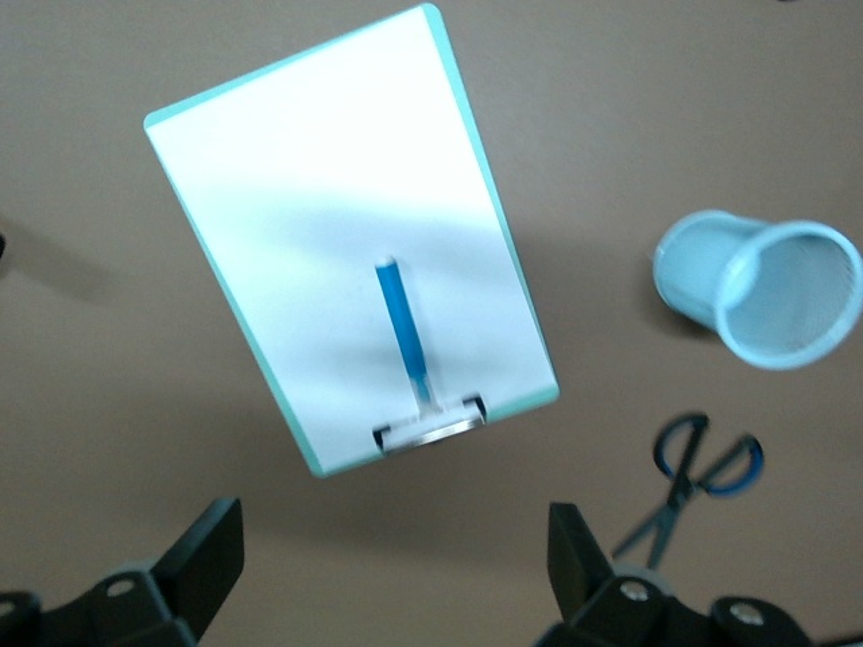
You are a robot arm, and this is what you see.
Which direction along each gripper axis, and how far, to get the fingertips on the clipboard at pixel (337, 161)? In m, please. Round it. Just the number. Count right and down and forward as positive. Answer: -0.06, -0.15, 0.23
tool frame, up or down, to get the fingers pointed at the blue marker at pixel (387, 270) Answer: up
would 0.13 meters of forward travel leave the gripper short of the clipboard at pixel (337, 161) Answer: yes
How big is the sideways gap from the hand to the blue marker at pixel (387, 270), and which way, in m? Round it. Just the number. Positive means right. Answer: -0.02
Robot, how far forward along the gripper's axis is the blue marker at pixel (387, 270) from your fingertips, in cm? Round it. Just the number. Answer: 24
